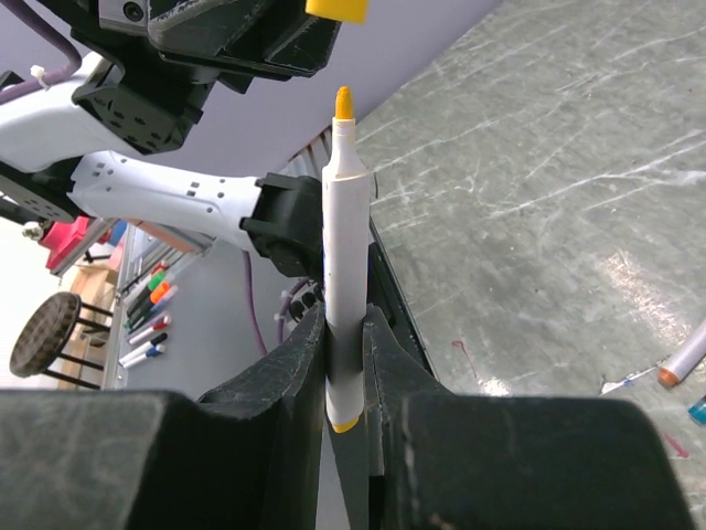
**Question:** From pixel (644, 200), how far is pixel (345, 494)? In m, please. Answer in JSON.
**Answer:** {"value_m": 0.36}

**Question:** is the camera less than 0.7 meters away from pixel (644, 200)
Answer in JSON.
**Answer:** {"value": true}

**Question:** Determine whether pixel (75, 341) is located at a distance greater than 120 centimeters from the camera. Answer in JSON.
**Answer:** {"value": true}

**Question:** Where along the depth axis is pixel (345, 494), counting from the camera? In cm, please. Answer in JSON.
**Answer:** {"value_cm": 39}

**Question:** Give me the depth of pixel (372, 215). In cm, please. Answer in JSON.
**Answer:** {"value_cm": 55}

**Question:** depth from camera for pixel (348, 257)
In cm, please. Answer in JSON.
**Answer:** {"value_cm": 12}

